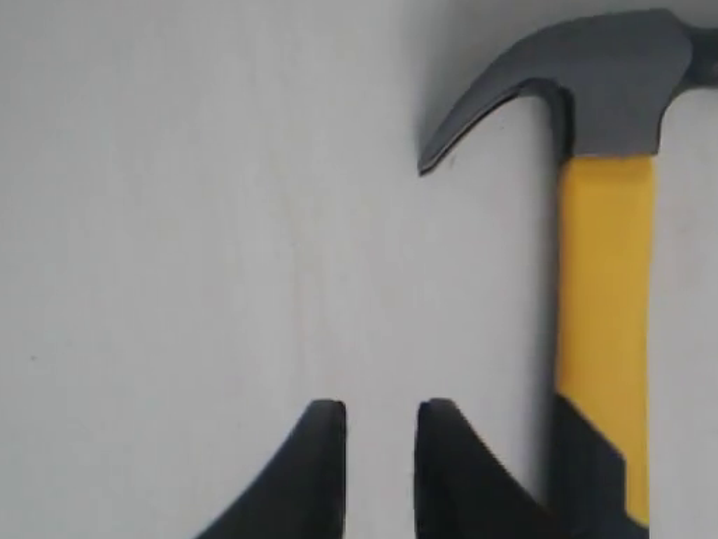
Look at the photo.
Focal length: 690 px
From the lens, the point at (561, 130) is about 7.8 in away.
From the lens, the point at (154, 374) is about 9.2 in away.
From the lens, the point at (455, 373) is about 8.6 in away.
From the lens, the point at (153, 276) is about 9.1 in away.
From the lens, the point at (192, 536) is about 9.3 in away.
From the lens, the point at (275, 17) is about 8.8 in away.
